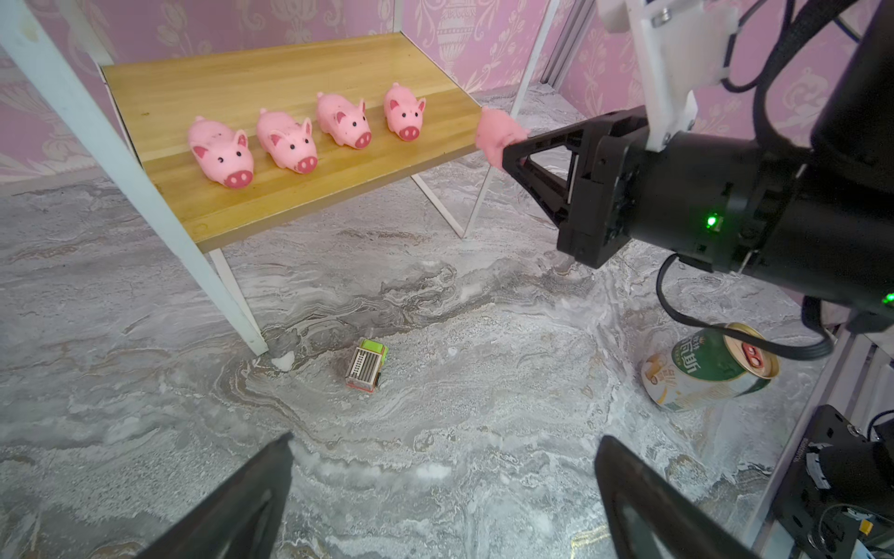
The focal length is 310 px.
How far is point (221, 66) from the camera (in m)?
0.28
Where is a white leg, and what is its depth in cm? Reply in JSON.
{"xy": [79, 111], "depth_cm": 11.8}
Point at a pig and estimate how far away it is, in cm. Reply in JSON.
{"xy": [219, 146], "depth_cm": 20.1}
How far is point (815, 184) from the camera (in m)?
0.12
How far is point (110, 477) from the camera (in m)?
0.25
